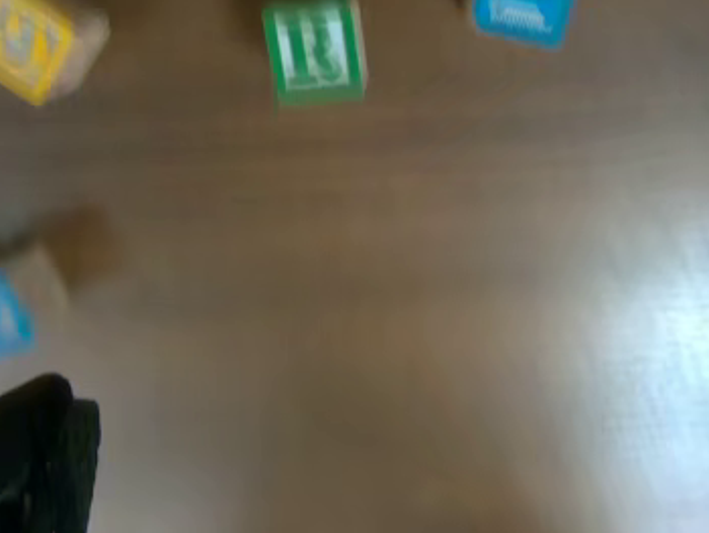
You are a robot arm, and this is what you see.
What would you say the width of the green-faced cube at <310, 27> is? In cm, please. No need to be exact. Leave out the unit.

3

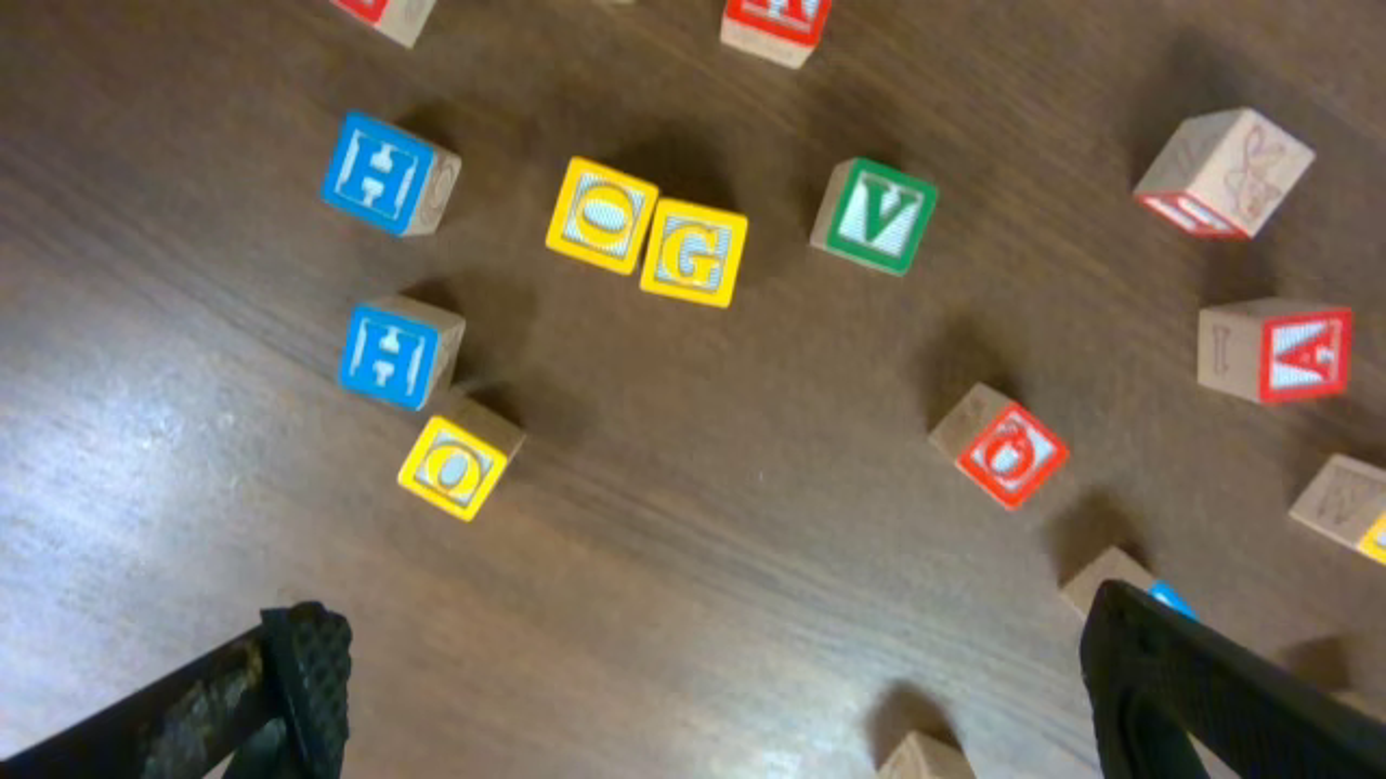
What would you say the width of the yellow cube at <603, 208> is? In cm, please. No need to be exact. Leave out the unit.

3

